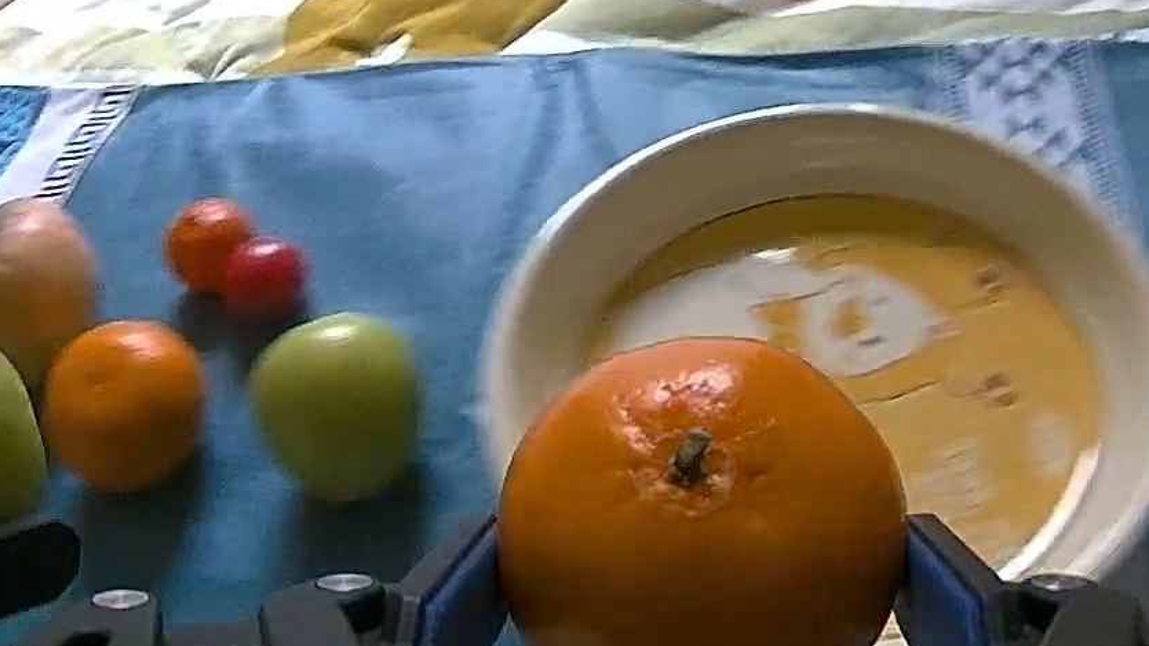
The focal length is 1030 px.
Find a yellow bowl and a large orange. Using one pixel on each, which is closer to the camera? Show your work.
Yellow bowl: pixel (690, 179), depth ~ 34.6 cm
Large orange: pixel (697, 515), depth ~ 11.5 cm
Comparison: 11.5 < 34.6
Closer to the camera: large orange
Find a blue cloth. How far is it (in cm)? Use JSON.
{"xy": [415, 179], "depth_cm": 39.8}
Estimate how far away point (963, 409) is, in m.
0.297
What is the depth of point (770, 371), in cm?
13.0
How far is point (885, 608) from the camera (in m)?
0.124
